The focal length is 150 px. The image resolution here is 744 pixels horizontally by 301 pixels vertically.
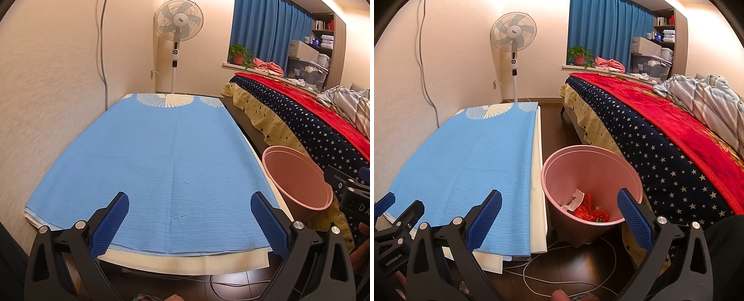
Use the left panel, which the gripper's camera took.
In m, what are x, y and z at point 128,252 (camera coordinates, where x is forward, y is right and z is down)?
(0.153, -0.074, 0.129)

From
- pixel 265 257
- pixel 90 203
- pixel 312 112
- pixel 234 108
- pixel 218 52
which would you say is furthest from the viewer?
pixel 218 52

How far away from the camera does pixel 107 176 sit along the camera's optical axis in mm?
256

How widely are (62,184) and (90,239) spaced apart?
0.245 m

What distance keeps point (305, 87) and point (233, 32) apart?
1351 mm

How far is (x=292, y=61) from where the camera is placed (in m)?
1.769

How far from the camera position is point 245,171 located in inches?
11.79

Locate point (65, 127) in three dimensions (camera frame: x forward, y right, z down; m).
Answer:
(0.279, -0.286, -0.053)

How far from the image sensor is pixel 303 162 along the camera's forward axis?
39.1 centimetres

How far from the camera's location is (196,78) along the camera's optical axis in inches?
62.03

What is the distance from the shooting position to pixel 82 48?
0.868 ft

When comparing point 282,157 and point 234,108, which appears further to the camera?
point 234,108

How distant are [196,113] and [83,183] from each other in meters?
0.424

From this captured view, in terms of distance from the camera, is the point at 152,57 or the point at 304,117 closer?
the point at 304,117

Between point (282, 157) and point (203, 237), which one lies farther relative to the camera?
point (282, 157)

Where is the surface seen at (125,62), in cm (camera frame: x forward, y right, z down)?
(59.1, -28.4, -41.0)

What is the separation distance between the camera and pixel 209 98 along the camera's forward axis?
687 millimetres

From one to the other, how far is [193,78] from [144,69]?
74.6 cm

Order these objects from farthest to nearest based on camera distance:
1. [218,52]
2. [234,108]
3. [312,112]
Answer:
[218,52]
[234,108]
[312,112]

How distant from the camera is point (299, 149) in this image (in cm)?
43.4

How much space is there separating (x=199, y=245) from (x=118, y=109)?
19.74 inches

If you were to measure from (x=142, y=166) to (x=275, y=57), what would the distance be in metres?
2.720

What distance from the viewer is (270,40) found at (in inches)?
66.32
